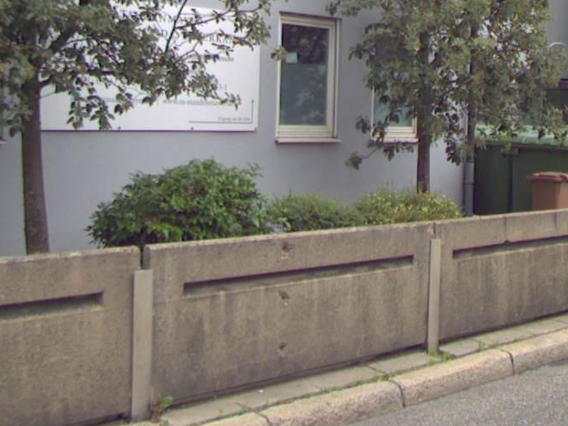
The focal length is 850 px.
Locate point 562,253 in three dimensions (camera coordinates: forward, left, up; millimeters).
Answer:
(6420, -2099, -290)

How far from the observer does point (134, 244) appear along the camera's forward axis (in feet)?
21.0

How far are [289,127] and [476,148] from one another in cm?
250

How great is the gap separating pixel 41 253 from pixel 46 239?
13cm

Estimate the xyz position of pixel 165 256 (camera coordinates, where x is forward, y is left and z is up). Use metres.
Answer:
(6.40, 0.88, -0.30)

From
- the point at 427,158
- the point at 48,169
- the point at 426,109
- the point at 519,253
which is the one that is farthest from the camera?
the point at 427,158

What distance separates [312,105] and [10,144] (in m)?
3.77

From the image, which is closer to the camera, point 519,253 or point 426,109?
point 519,253

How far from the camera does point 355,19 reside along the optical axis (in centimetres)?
981

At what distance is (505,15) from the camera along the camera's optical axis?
355 inches

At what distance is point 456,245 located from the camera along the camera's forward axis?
219 inches

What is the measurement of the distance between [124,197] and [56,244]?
1.71 meters

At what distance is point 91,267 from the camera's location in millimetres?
7682

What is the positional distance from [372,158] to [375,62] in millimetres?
1843

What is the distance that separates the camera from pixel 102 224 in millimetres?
6333

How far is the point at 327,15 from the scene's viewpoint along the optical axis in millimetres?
9609

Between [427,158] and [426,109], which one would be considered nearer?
[426,109]

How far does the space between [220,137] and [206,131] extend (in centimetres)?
19

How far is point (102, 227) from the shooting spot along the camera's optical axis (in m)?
6.35

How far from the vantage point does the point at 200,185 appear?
6.42 m

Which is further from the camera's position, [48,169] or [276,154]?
[276,154]

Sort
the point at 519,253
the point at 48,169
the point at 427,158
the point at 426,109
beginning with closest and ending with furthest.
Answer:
the point at 519,253 → the point at 48,169 → the point at 426,109 → the point at 427,158

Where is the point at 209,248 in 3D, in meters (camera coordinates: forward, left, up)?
(6.23, 0.54, -0.24)
